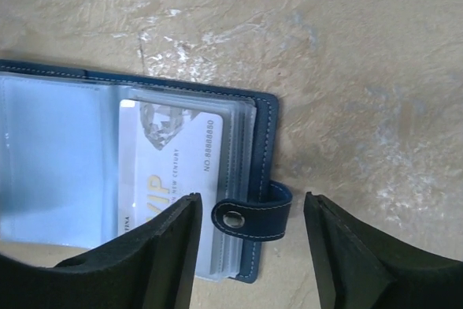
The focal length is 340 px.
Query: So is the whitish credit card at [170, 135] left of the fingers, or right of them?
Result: Left.
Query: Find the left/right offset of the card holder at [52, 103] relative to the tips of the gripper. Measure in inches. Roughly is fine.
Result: Left by 4 inches.
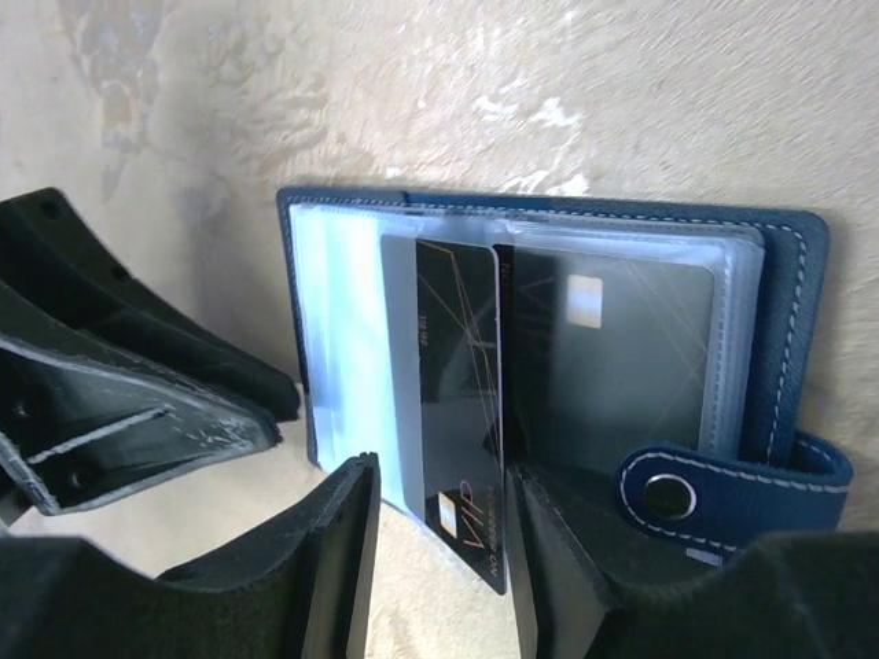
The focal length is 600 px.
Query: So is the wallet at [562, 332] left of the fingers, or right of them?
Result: Right.
